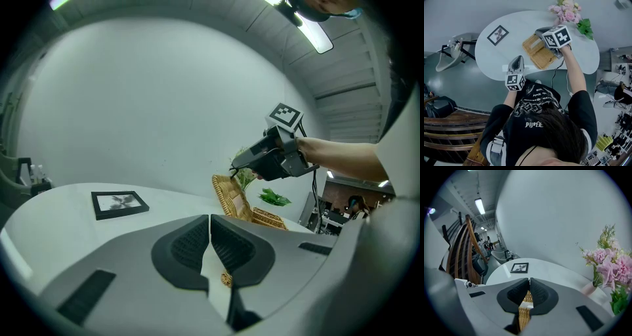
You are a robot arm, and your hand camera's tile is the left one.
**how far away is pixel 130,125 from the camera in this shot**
about 17.4 inches

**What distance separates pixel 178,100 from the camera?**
about 19.8 inches

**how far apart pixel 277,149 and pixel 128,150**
about 25.7 inches

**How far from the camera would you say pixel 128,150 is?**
about 17.9 inches

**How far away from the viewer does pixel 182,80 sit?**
about 19.3 inches

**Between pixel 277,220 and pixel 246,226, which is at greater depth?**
pixel 277,220

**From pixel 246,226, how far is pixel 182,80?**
about 29.8 inches

